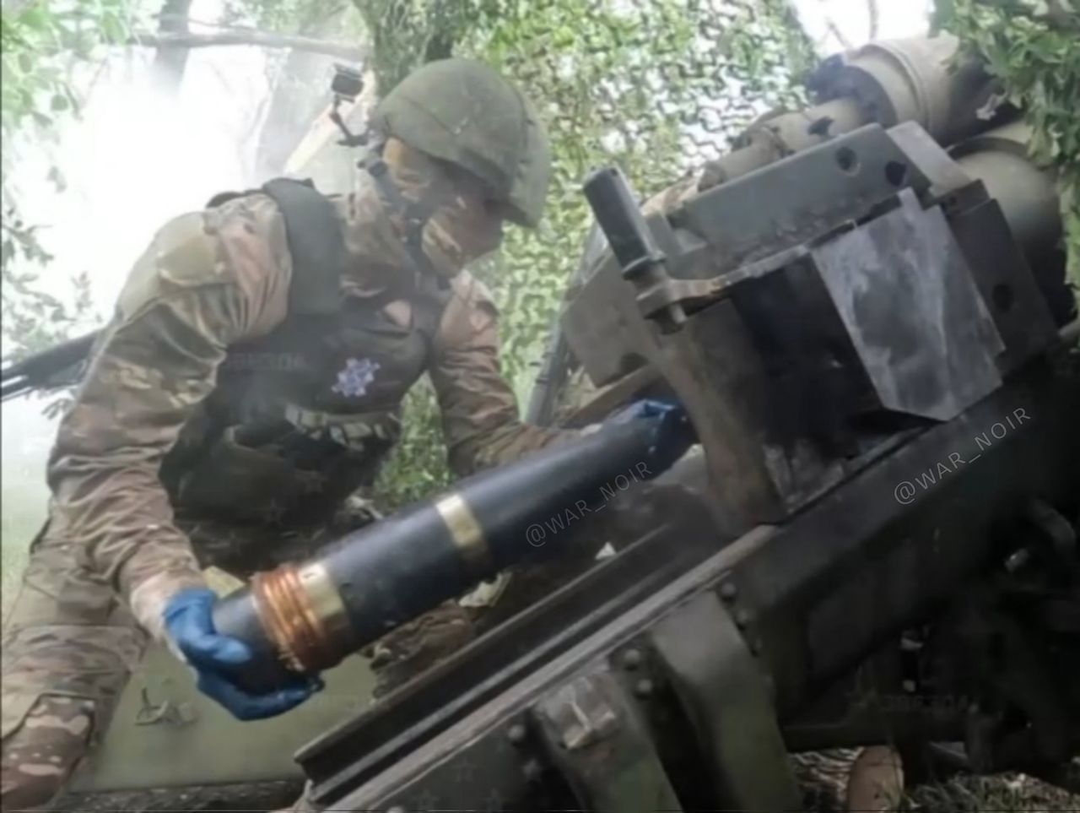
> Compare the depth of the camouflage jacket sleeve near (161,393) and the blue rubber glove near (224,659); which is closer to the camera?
the blue rubber glove
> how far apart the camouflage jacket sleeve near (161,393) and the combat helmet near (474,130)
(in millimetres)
548 mm
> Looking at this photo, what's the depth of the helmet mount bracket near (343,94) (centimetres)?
267 cm
